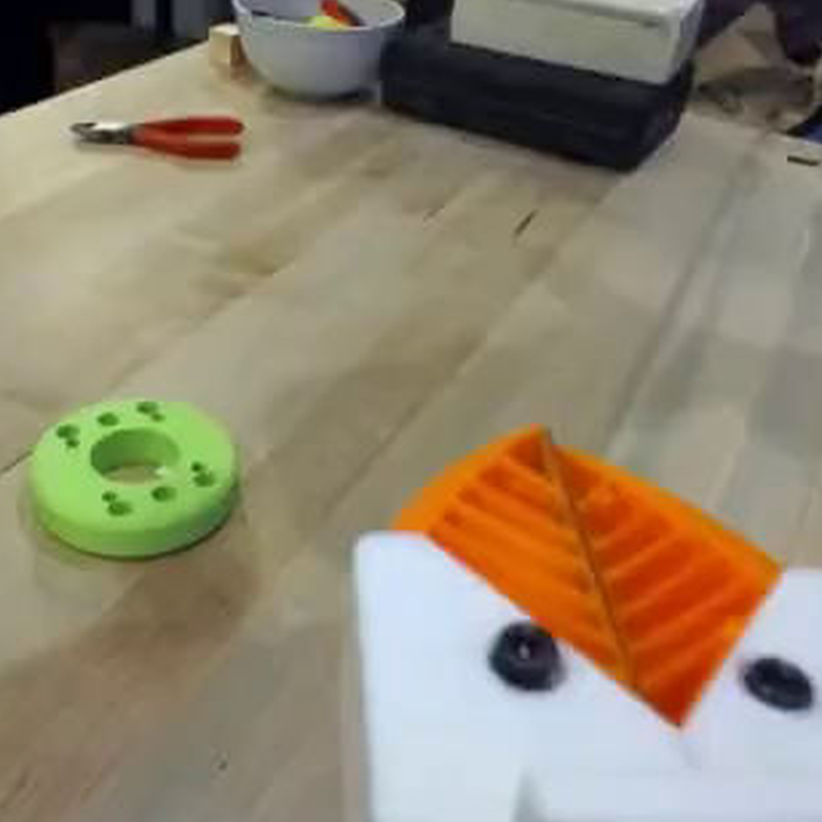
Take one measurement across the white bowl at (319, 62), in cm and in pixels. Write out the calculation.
True span ≈ 12.2 cm
Edge pixels: (244, 41), (386, 41)
Span in pixels = 386 - 244 = 142 px
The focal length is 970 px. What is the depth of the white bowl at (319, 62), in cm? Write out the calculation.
Distance = focal length × true span / span in pixels = 970 × 12.2 / 142 = 83.3 cm
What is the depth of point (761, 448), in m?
0.490
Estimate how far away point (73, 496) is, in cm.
39.7
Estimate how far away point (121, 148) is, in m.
0.755
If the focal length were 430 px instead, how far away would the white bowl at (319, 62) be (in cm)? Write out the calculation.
Distance = focal length × true span / span in pixels = 430 × 12.2 / 142 = 36.9 cm
